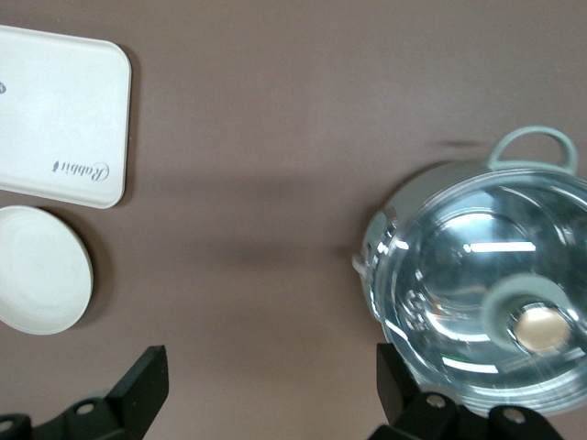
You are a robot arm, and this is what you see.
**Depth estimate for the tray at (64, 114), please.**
486 mm

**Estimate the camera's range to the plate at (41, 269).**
538 mm

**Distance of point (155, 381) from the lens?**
136 mm

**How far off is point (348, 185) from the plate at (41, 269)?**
479 mm

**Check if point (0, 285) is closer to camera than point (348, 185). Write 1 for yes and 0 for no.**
0

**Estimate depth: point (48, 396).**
588 mm

